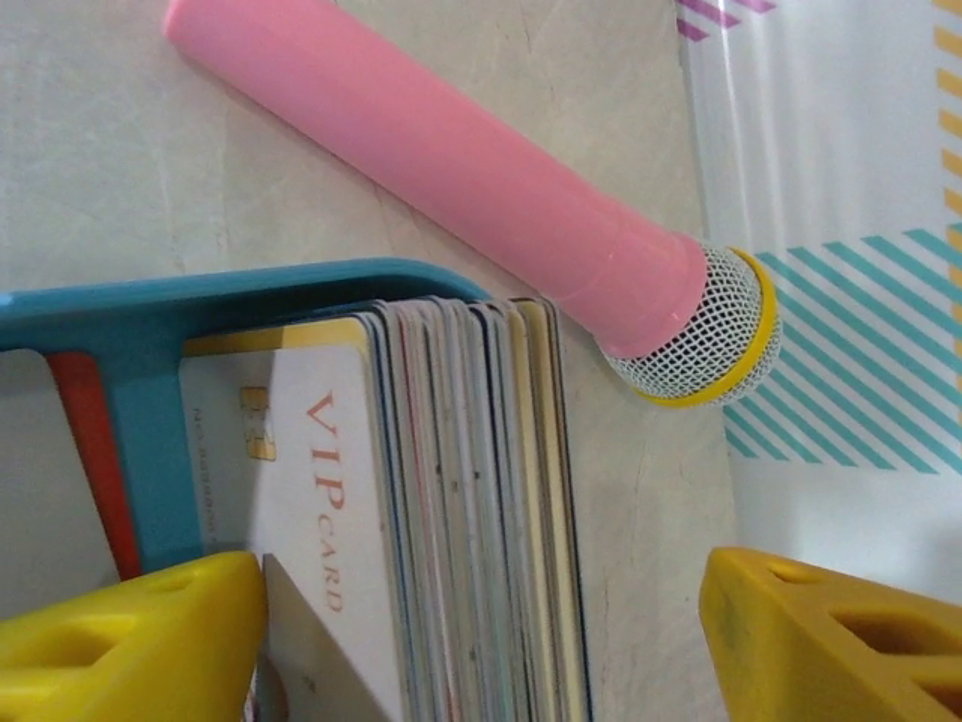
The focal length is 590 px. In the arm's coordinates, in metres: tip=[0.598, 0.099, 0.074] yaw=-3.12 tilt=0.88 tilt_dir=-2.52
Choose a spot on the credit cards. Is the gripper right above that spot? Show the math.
Credit cards: pixel (451, 512)
Where the gripper would land: (483, 586)
Offset right in the image ≈ -0.013 m
Offset up in the image ≈ 0.015 m
Image right, in the arm's axes = (cos(yaw), sin(yaw)) = (cos(-3.12), sin(-3.12)) = (-1.000, -0.022)
Image up, in the arm's axes = (-sin(yaw), cos(yaw)) = (0.022, -1.000)
Move = offset right × image right + offset up × image up = -0.013 × (-1.000, -0.022) + 0.015 × (0.022, -1.000) = (0.013, -0.015) m
Goal = tip + move = (0.598, 0.099) + (0.013, -0.015) = (0.611, 0.084) m
Length of the move = √(0.013² + (-0.015)²) = 0.01985 m
Lined up (within 0.02 m)? 0.01985 < 0.02, so yes
